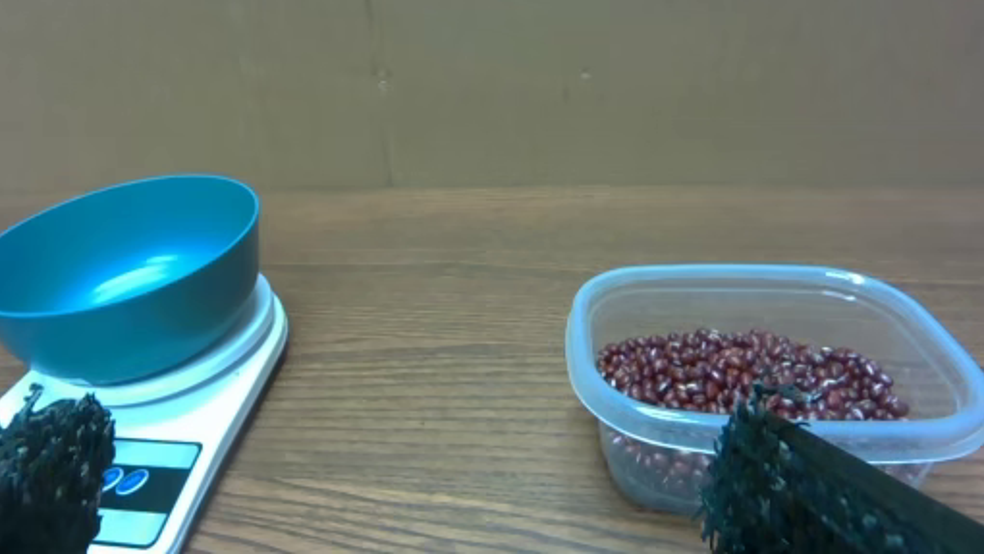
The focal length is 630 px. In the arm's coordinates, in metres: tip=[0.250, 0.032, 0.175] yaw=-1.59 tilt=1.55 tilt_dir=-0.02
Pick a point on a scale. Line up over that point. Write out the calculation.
Scale: at (182, 410)
Spot straight below the gripper: below the image
Gap right in the image ≈ -0.148 m
Gap up in the image ≈ 0.189 m
Image right, in the arm's axes = (cos(yaw), sin(yaw)) = (cos(-1.59), sin(-1.59)) = (-0.019, -1.000)
Image up, in the arm's axes = (-sin(yaw), cos(yaw)) = (1.000, -0.019)
Move = gap right * image right + gap up * image up = -0.148 * (-0.019, -1.000) + 0.189 * (1.000, -0.019) = (0.192, 0.144) m
New position = tip + move = (0.250, 0.032) + (0.192, 0.144) = (0.442, 0.176) m
Distance to move = sqrt(0.192^2 + 0.144^2) = 0.240 m
Lined up before moving (within 0.02 m)? 0.240 >= 0.02, so no
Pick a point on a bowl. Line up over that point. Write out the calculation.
Bowl: at (66, 282)
Spot straight below the gripper: below the image
Gap right in the image ≈ -0.249 m
Gap up in the image ≈ 0.278 m
Image right, in the arm's axes = (cos(yaw), sin(yaw)) = (cos(-1.59), sin(-1.59)) = (-0.019, -1.000)
Image up, in the arm's axes = (-sin(yaw), cos(yaw)) = (1.000, -0.019)
Move = gap right * image right + gap up * image up = -0.249 * (-0.019, -1.000) + 0.278 * (1.000, -0.019) = (0.283, 0.244) m
New position = tip + move = (0.250, 0.032) + (0.283, 0.244) = (0.533, 0.276) m
Distance to move = sqrt(0.283^2 + 0.244^2) = 0.374 m
Lined up before moving (within 0.02 m)? 0.374 >= 0.02, so no
